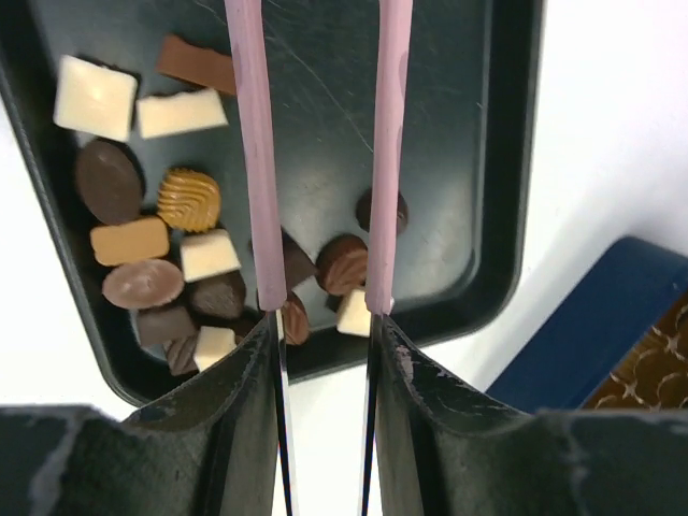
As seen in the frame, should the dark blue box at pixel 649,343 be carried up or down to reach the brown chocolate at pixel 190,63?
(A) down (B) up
B
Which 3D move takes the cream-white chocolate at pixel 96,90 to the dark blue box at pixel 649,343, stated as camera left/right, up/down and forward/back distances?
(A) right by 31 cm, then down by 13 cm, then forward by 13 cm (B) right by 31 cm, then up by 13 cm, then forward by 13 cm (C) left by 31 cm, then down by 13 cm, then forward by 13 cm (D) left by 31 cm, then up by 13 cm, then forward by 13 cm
A
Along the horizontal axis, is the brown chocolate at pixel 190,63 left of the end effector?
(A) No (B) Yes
B
